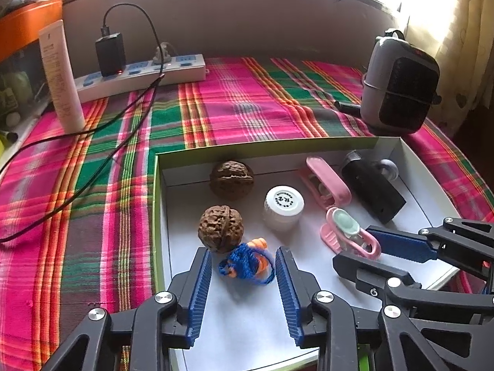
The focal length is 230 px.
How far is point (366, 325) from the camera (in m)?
0.06
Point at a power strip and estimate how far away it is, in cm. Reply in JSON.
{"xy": [182, 69], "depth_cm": 29.8}
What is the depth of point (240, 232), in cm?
14.0
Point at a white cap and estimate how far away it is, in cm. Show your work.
Position in the image: (285, 203)
Opposite edges: (273, 229), (290, 187)
Size in pixels = √((290 − 273)² + (229 − 187)²) = 45 px
Actual size ≈ 3.2 cm
Distance = focal length × actual size ÷ size in pixels = 230 × 3.2 ÷ 45 = 16.4 cm
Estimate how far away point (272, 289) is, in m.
0.13
